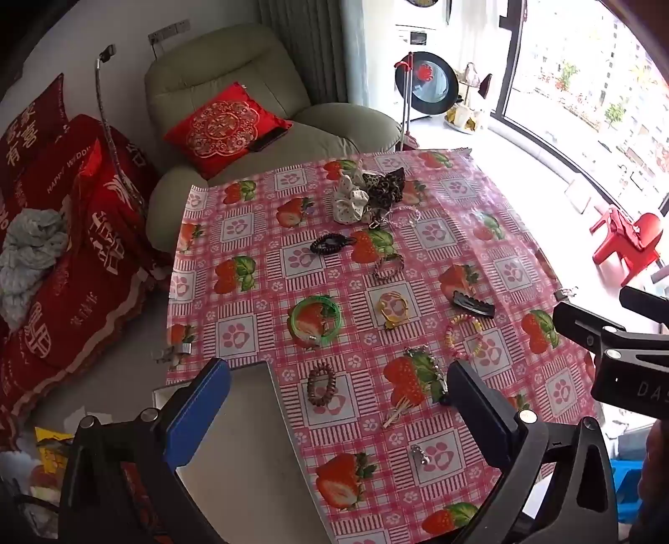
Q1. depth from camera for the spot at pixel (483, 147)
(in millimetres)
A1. Roughly 1644 millimetres.

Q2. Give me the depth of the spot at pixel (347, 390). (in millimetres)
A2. It's 337 millimetres away.

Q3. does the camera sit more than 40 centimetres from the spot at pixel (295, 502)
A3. no

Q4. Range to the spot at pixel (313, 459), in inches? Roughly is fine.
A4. It's roughly 11 inches from the lens.

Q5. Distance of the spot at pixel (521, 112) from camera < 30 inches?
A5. no

